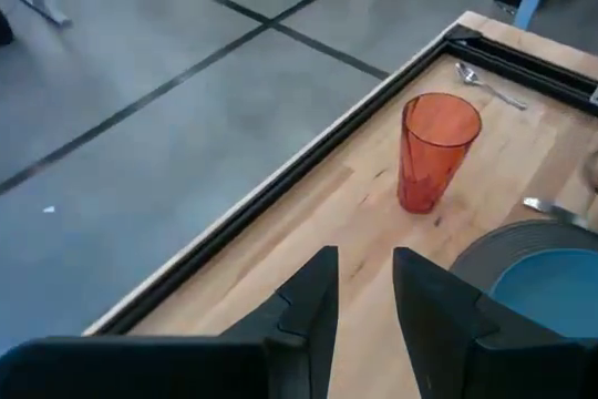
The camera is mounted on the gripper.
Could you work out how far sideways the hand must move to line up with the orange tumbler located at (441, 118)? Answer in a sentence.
The lateral shift required before the jaws line up with the orange tumbler located at (441, 118) is 12.9 cm right.
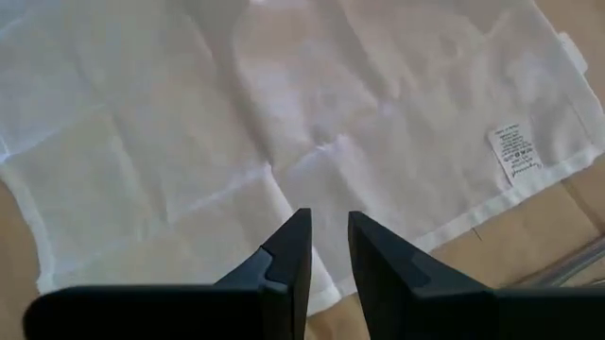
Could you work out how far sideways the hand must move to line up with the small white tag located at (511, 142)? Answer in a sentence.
The lateral shift required before the jaws line up with the small white tag located at (511, 142) is 14.9 cm right.
